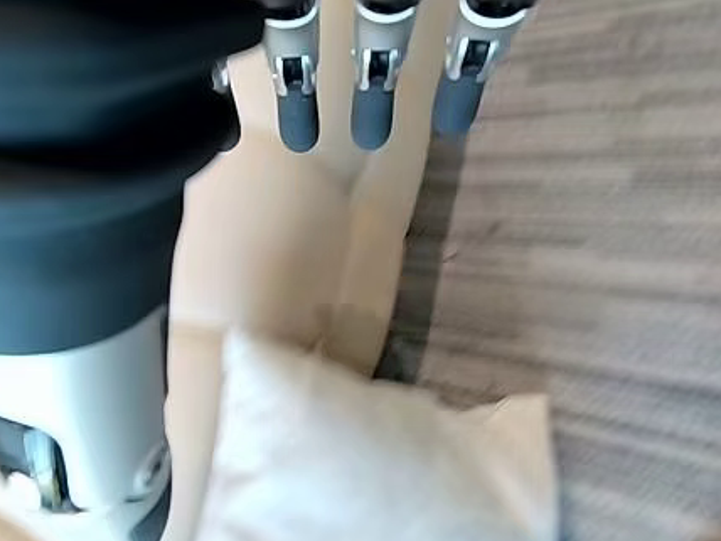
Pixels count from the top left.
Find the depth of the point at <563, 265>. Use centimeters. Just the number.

68.1

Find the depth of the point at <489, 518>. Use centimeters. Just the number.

48.8

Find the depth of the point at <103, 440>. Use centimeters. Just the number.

6.6

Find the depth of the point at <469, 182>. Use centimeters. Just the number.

76.2

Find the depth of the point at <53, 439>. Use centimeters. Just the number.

6.3

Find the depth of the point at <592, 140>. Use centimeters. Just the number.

71.0

